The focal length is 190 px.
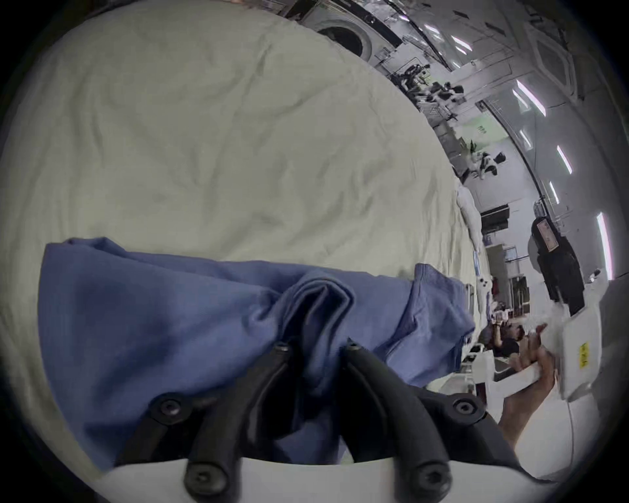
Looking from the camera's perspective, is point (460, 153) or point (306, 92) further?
point (460, 153)

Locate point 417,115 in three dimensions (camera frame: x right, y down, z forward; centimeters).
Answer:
(46.7, -62.1, 61.5)

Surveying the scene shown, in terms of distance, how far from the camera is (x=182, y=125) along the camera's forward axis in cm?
9.0

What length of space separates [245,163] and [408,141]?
39.4 centimetres

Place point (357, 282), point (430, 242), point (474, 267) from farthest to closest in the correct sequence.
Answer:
1. point (474, 267)
2. point (430, 242)
3. point (357, 282)

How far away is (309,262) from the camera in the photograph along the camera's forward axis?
0.134 m

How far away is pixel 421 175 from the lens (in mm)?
328

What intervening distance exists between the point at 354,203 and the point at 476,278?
637 mm

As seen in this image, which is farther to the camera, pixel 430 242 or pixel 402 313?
pixel 430 242

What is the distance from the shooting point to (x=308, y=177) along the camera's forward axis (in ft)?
0.491

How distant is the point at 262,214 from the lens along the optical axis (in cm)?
11.8

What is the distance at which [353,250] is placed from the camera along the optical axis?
16.7 cm

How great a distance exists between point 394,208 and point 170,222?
238mm

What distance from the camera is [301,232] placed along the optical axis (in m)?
0.135

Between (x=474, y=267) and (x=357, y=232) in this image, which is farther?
(x=474, y=267)

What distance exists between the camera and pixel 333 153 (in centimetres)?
17.7

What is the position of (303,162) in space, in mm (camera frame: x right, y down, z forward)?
(-9, -78, 150)

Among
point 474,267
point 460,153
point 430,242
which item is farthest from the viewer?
point 460,153

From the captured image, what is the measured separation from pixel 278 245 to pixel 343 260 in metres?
0.061

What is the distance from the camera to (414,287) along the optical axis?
0.149 m

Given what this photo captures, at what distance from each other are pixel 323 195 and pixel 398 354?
14.4cm

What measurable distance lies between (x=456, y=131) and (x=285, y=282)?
18.543ft

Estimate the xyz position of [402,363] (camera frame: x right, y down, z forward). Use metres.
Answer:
(0.069, 0.089, 0.120)
